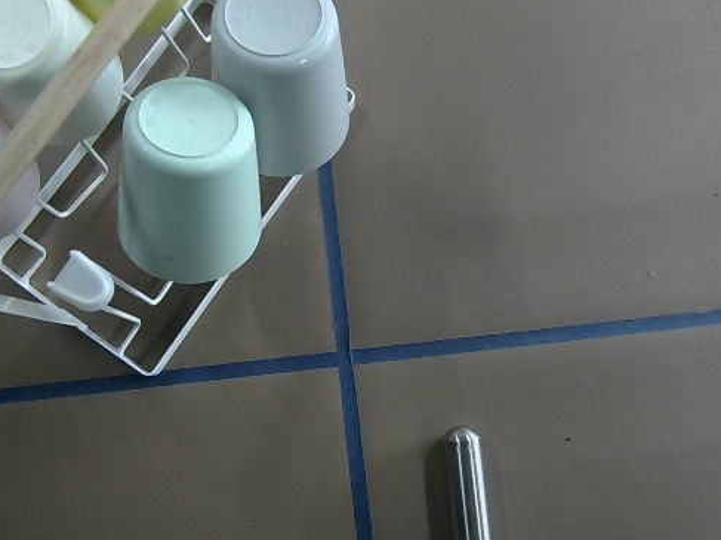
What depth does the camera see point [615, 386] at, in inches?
~17.5 in

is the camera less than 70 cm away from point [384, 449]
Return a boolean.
true

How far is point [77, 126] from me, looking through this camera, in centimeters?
~36.7 cm

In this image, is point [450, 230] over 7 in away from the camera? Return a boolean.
true

